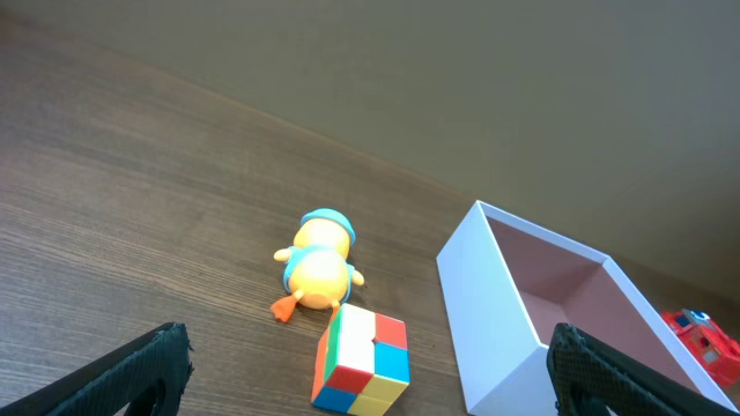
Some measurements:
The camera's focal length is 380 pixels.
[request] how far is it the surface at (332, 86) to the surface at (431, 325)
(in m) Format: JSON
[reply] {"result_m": 0.381}
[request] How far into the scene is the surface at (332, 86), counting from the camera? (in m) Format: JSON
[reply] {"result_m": 0.566}
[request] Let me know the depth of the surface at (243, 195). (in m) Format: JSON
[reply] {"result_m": 0.393}
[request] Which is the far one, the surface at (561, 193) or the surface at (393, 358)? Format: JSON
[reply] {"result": "surface at (561, 193)"}
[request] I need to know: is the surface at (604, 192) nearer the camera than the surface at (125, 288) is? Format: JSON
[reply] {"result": false}
